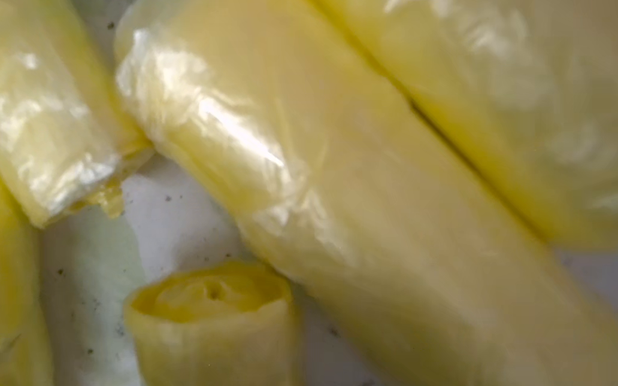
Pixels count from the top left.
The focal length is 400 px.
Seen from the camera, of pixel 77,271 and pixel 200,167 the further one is pixel 77,271.
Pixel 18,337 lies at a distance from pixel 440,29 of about 0.11 m.
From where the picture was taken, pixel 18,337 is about 0.08 m away.
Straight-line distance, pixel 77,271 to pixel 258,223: 0.06 m.
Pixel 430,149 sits 0.08 m from the camera.
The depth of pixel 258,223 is 0.07 m.
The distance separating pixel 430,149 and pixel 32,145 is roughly 0.07 m.
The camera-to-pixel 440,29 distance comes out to 0.07 m.
